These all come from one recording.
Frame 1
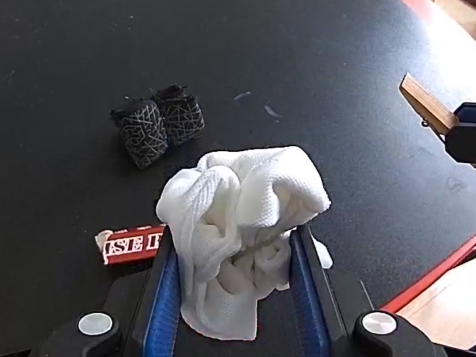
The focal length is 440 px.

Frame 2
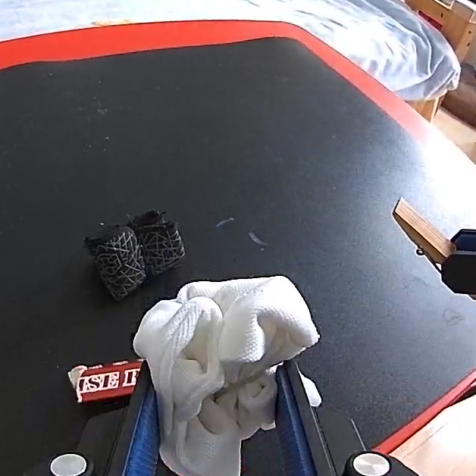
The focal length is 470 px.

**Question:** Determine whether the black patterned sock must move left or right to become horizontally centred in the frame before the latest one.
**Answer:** right

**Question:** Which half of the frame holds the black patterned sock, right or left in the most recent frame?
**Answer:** left

